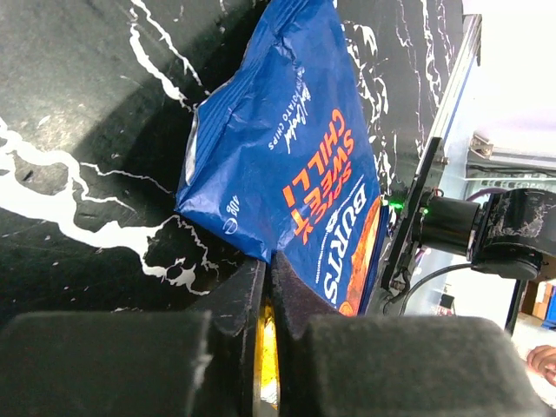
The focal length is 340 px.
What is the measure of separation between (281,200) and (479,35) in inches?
20.56

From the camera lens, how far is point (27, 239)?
0.089 meters

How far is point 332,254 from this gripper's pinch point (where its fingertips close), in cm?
5.3

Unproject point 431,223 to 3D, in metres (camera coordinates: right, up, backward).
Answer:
(0.181, -0.014, -0.384)

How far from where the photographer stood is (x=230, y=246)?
0.508 feet

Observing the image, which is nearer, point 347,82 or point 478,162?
point 347,82

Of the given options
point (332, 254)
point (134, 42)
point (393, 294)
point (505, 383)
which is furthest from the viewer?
point (393, 294)

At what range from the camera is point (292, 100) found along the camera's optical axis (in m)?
0.134

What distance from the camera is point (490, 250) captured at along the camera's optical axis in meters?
0.335

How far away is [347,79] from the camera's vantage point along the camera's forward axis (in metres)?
0.171

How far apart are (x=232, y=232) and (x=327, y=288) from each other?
93 mm

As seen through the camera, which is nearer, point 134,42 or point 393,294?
point 134,42

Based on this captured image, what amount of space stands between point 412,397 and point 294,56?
0.438 feet

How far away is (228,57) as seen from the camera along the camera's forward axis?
5.14 inches

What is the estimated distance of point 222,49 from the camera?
5.03 inches

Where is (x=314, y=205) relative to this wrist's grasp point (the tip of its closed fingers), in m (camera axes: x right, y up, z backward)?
(0.022, 0.021, -0.010)

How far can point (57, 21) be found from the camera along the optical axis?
0.085 meters

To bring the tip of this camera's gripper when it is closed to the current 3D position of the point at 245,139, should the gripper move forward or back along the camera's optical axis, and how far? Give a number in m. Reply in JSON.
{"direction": "back", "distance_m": 0.034}

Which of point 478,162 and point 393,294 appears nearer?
point 393,294

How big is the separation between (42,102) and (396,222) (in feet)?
1.099

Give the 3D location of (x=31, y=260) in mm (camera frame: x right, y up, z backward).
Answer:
(-65, -13, -91)

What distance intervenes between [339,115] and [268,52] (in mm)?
51

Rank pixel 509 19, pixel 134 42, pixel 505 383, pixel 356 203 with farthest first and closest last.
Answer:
1. pixel 509 19
2. pixel 356 203
3. pixel 134 42
4. pixel 505 383

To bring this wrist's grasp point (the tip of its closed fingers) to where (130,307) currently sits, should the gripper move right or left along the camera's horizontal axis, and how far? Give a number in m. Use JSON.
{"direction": "left", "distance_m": 0.048}

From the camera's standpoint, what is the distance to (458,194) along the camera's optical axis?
0.646 metres

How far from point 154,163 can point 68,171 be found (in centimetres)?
2.7

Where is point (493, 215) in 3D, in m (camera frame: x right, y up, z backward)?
(0.226, -0.005, -0.344)
